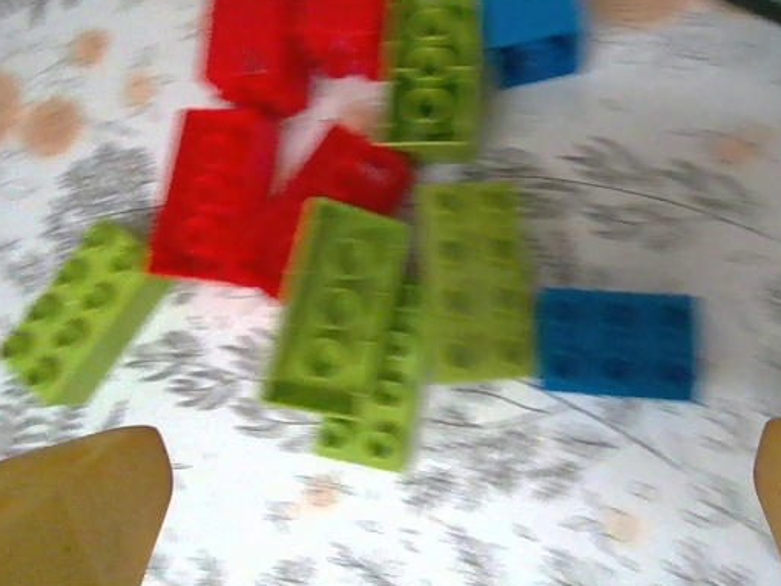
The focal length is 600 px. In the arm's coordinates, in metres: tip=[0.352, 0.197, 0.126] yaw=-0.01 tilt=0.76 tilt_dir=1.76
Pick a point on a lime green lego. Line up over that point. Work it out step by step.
Lime green lego: at (74, 332)
Spot straight below the gripper: (522, 430)
Offset right in the picture: about -0.153 m
Offset up in the picture: about 0.034 m
Picture right, in the arm's axes = (cos(yaw), sin(yaw)) = (cos(-0.01), sin(-0.01)) = (1.000, -0.010)
Picture up, in the arm's axes = (-sin(yaw), cos(yaw)) = (0.010, 1.000)
Move = offset right * picture right + offset up * picture up = -0.153 * (1.000, -0.010) + 0.034 * (0.010, 1.000) = (-0.153, 0.036) m
New position = tip + move = (0.352, 0.197) + (-0.153, 0.036) = (0.199, 0.233) m
Length of the move = sqrt((-0.153)^2 + 0.036^2) = 0.157 m
Lined up already (within 0.02 m)? 0.157 >= 0.02, so no
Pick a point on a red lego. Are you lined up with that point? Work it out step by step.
Red lego: at (258, 71)
Spot straight below the gripper: (522, 430)
Offset right in the picture: about -0.084 m
Offset up in the picture: about 0.123 m
Picture right, in the arm's axes = (cos(yaw), sin(yaw)) = (cos(-0.01), sin(-0.01)) = (1.000, -0.010)
Picture up, in the arm's axes = (-sin(yaw), cos(yaw)) = (0.010, 1.000)
Move = offset right * picture right + offset up * picture up = -0.084 * (1.000, -0.010) + 0.123 * (0.010, 1.000) = (-0.083, 0.124) m
New position = tip + move = (0.352, 0.197) + (-0.083, 0.124) = (0.269, 0.321) m
Length of the move = sqrt((-0.083)^2 + 0.124^2) = 0.149 m
Lined up (within 0.02 m)? 0.149 >= 0.02, so no
